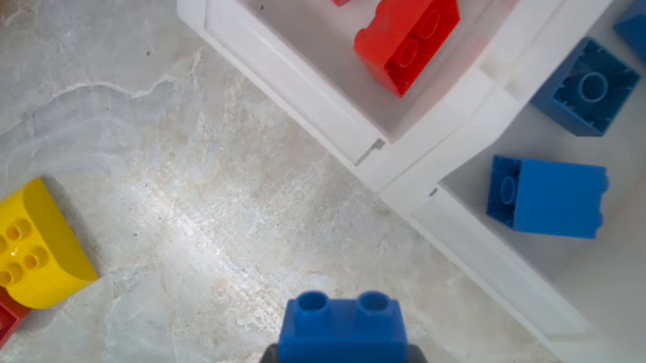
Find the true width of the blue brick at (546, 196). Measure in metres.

0.031 m.

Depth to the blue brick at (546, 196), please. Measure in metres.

0.154 m.

